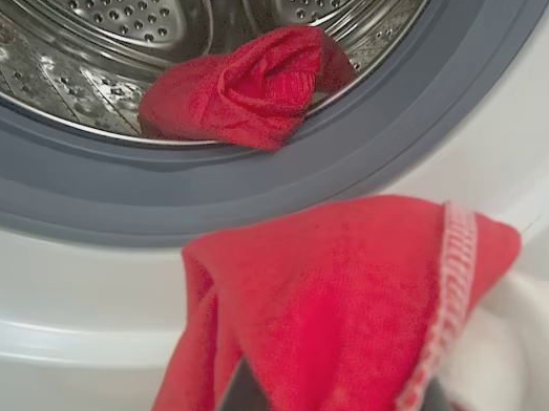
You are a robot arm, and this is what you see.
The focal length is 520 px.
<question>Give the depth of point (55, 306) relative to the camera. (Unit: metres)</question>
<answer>0.293 meters</answer>
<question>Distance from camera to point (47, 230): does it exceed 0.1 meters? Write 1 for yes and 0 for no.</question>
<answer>1</answer>
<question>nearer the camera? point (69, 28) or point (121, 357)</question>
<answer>point (121, 357)</answer>
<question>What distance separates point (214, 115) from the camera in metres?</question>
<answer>0.277 meters</answer>
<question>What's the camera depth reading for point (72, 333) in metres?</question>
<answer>0.302 meters</answer>
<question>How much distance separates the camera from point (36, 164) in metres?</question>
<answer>0.263 meters</answer>
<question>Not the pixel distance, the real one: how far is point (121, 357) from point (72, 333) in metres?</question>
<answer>0.029 meters</answer>
